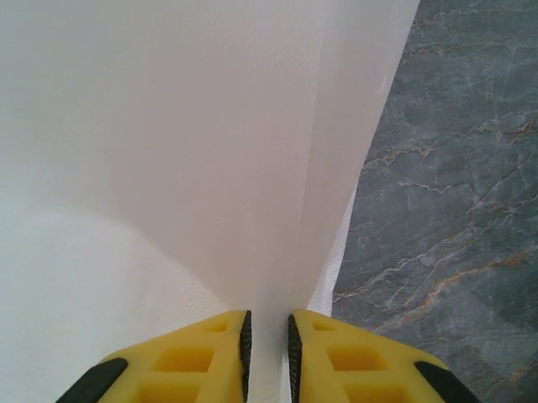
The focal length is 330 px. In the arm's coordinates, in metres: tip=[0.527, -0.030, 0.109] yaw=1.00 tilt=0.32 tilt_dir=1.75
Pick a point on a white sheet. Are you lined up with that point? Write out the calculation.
White sheet: pixel (211, 168)
Going straight down, the gripper lands at: (234, 236)
Error right in the picture ≈ -0.009 m
Error up in the picture ≈ 0.035 m
Picture right, in the arm's axes = (cos(yaw), sin(yaw)) = (cos(1.00), sin(1.00)) = (0.540, 0.841)
Picture up, in the arm's axes = (-sin(yaw), cos(yaw)) = (-0.841, 0.540)
Move = error right × picture right + error up × picture up = -0.009 × (0.540, 0.841) + 0.035 × (-0.841, 0.540) = (-0.034, 0.011) m
Goal = tip + move = (0.527, -0.030) + (-0.034, 0.011) = (0.493, -0.019) m
Distance to move = √((-0.034)² + 0.011²) = 0.036 m
Lined up (within 0.02 m)? 0.036 ≥ 0.02, so no
